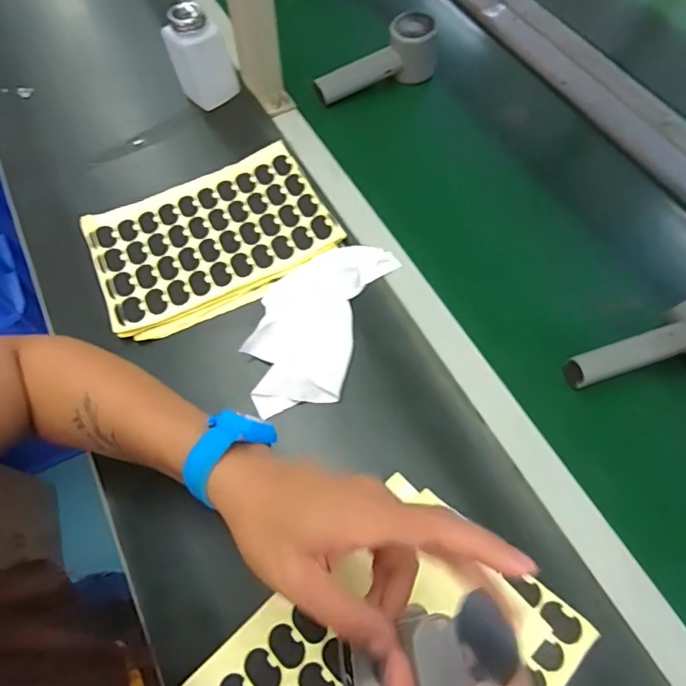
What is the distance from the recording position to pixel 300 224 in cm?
49.5

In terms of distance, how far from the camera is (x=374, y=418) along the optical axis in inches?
16.45

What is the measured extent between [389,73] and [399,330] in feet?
1.151

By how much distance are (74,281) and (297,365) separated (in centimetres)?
50.3

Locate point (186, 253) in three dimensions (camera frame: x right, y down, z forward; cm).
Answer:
(-15.7, -9.0, 48.8)

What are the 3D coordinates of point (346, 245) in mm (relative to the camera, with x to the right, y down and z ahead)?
(3, -96, 476)

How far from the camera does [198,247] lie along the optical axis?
0.492m

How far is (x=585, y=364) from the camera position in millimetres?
400

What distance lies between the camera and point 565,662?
1.088 ft

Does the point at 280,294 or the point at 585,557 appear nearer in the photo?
the point at 585,557

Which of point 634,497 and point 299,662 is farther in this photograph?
point 634,497

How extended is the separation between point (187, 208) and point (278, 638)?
412 millimetres

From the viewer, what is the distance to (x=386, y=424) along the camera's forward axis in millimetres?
416

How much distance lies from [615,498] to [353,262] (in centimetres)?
54.7

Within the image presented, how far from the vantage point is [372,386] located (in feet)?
1.387

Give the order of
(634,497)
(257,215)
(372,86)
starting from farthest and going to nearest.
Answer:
1. (634,497)
2. (372,86)
3. (257,215)

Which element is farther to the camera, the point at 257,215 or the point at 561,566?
the point at 257,215

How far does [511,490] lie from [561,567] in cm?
6.2

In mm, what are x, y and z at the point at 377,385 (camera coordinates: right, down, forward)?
(30, 37, 422)

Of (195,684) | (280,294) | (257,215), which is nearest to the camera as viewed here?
(195,684)

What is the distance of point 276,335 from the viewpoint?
43.1 cm

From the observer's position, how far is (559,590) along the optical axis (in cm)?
35.6

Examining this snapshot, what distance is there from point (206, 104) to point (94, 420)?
44.8 centimetres
